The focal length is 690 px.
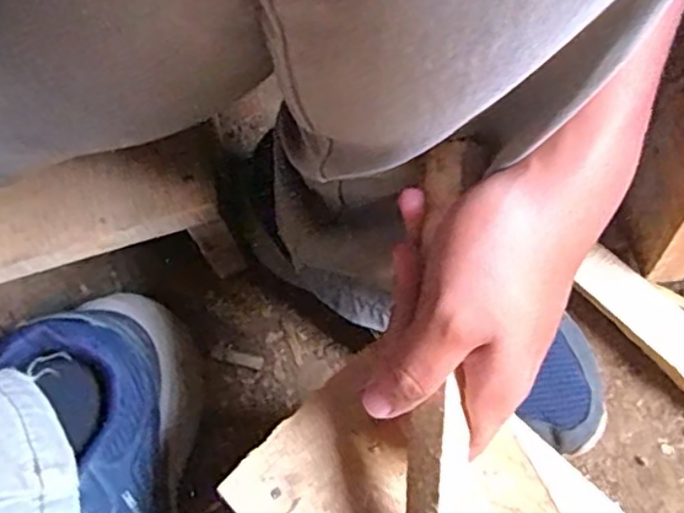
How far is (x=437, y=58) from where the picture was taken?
161mm

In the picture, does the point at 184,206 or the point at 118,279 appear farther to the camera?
the point at 118,279

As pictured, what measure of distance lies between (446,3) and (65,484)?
0.299 meters

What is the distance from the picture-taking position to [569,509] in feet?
0.974

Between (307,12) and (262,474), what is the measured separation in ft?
0.739

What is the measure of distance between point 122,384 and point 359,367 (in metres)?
0.141

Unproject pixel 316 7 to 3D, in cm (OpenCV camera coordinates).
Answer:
(-0.6, -5.8, 16.0)

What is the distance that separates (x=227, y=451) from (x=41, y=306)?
18.0 cm

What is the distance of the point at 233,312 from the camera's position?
1.694ft

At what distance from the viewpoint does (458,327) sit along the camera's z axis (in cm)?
24.7

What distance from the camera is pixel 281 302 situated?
51.6cm

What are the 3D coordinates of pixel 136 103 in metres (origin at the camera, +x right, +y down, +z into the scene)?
(-0.094, -0.072, 0.337)

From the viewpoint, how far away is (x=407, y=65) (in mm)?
167

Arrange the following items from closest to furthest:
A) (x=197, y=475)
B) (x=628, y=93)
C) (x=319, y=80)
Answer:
(x=319, y=80), (x=628, y=93), (x=197, y=475)

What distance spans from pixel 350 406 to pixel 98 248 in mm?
195

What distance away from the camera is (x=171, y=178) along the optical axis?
1.439 feet

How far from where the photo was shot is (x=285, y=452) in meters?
0.328

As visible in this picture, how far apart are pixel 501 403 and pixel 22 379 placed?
0.252 meters

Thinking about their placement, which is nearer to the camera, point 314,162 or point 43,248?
point 314,162

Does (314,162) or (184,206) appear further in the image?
(184,206)

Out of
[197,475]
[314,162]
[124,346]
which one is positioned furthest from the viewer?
[197,475]

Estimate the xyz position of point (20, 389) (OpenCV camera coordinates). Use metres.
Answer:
(-0.158, 0.066, 0.377)

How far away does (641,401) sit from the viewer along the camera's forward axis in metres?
0.445
